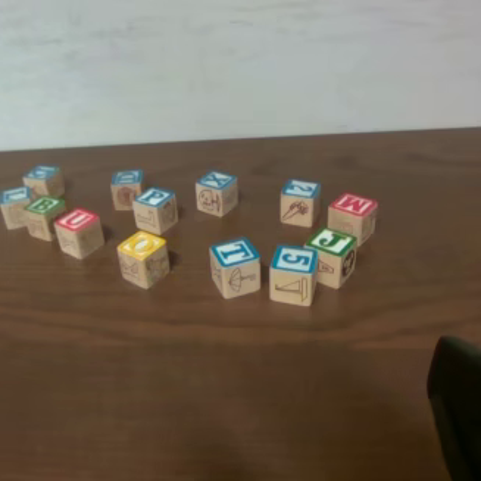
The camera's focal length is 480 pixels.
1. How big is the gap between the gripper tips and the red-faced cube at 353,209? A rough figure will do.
0.33 meters.
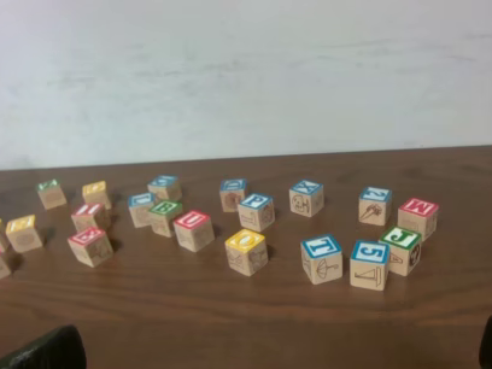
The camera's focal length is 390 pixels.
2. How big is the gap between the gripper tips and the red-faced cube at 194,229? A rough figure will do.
0.33 meters.
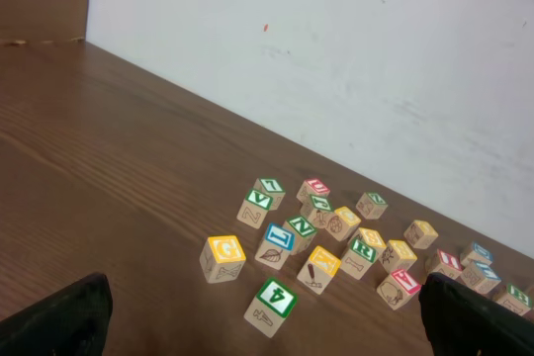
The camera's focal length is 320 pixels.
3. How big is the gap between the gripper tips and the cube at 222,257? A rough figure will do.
0.19 meters.
